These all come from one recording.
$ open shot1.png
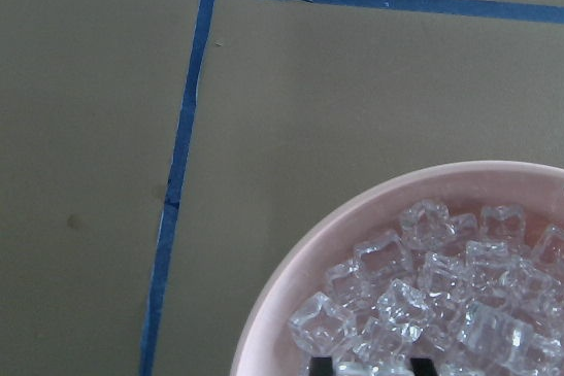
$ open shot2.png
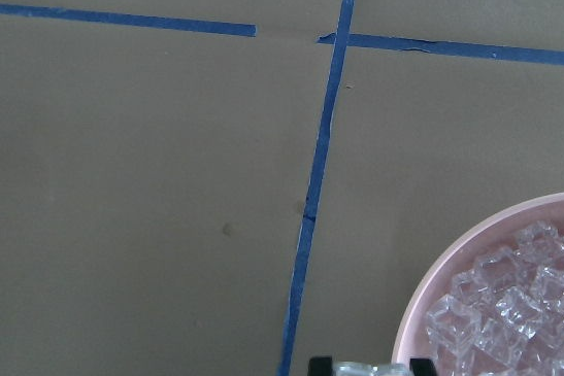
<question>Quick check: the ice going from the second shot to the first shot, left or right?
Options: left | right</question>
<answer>left</answer>
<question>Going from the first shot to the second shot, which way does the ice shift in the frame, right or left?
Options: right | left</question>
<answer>right</answer>
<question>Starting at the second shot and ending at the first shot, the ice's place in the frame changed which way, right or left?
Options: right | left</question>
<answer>left</answer>
